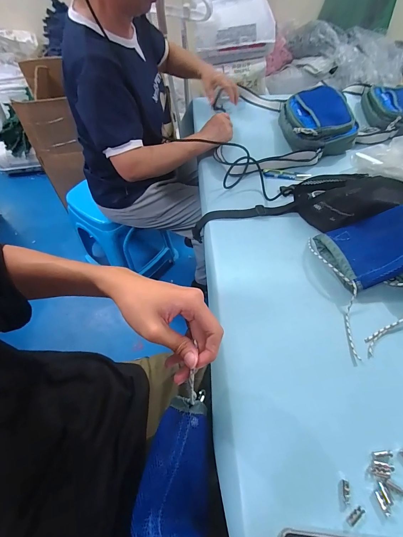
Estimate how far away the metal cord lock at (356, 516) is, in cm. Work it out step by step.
Edge pixels: (362, 508), (348, 524)
Real size ≈ 2.7 cm
Size in pixels = sqrt((362 - 348)^2 + (524 - 508)^2) = 21 px
Focal length ≈ 280 px
Depth = focal length * real size / size in pixels = 280 * 2.7 / 21 = 36.0 cm
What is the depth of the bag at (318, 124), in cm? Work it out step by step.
Edge pixels: (278, 123), (357, 123)
Real size ≈ 21.5 cm
Size in pixels = 357 - 278 = 79 px
Depth = focal length * real size / size in pixels = 280 * 21.5 / 79 = 76.2 cm
